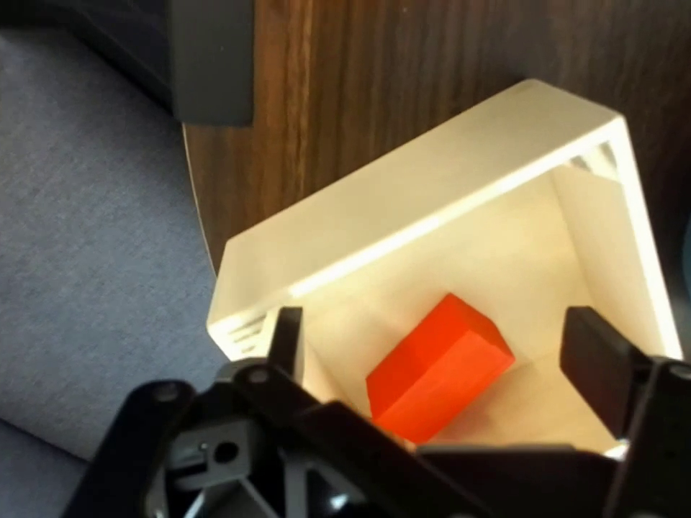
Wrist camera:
Input: Point 90,312 is further than the lidless pale wooden box at 414,194 by how much? Give it in millimetres. Answer in JSON.
Output: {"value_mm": 745}
Input: Quick one: depth of point 212,56? Give it in millimetres. Answer in JSON.
Output: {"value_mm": 179}
Input: Using depth, how far is the lidless pale wooden box at 414,194 from the small red-orange block at 439,371? Give it in millimetres. Answer in JSON.
Output: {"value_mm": 83}
